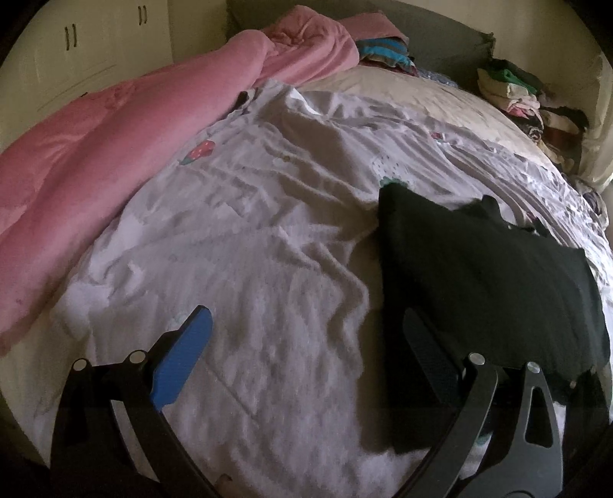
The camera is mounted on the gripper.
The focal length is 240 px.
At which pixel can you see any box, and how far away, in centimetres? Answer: I can't find the box in this picture.
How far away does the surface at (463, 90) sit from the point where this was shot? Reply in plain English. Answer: The surface at (463, 90) is at a depth of 110.0 centimeters.
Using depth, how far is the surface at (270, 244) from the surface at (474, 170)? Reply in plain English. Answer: Measured point to point, the surface at (270, 244) and the surface at (474, 170) are 36.7 centimeters apart.
